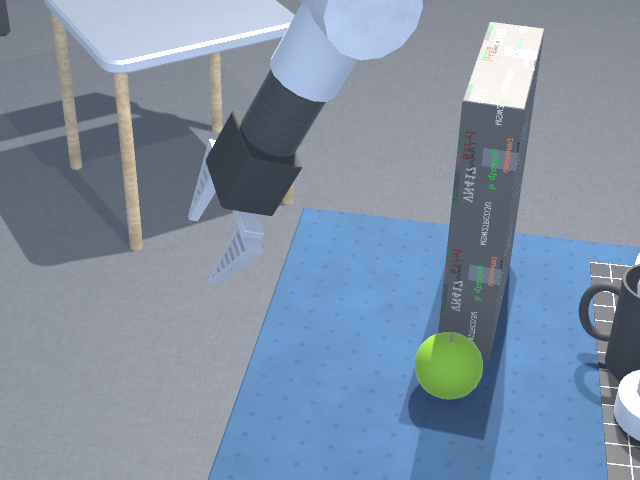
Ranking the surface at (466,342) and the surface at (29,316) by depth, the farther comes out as the surface at (29,316).
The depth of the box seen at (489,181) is 1.1 m.
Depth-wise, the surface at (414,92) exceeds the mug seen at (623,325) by 2.0 m.
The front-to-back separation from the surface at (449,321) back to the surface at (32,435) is 0.8 m.
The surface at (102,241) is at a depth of 2.5 m.
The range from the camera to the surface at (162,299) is 2.3 m.
